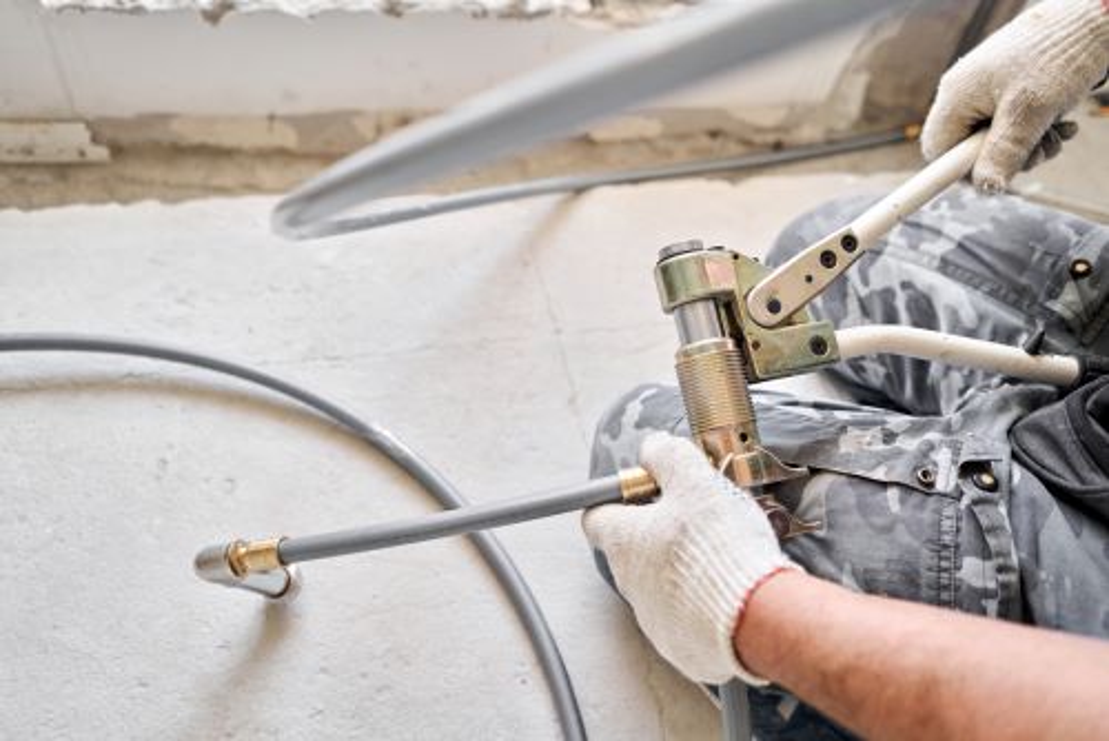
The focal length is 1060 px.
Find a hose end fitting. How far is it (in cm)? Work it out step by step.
Position in the image: (249, 569)
Opposite edges: (196, 555), (300, 580)
Apparent size = √((300 − 196)² + (580 − 555)²) = 107 px
Physical size ≈ 7.6 cm
Distance from the camera = focal length × physical size / apparent size = 1060 × 7.6 / 107 = 75.3 cm
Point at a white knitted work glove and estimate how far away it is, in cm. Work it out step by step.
Position in the image: (688, 560)
Opposite edges: (659, 433), (717, 682)
Apparent size = √((717 − 659)² + (682 − 433)²) = 256 px
Physical size ≈ 15.2 cm
Distance from the camera = focal length × physical size / apparent size = 1060 × 15.2 / 256 = 62.9 cm
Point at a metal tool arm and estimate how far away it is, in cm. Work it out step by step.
Position in the image: (855, 238)
Opposite edges: (750, 316), (983, 138)
Apparent size = √((983 − 750)² + (316 − 138)²) = 293 px
Physical size ≈ 19.5 cm
Distance from the camera = focal length × physical size / apparent size = 1060 × 19.5 / 293 = 70.5 cm
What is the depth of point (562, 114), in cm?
47.7
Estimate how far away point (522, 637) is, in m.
0.86
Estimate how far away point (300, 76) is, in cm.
103.4
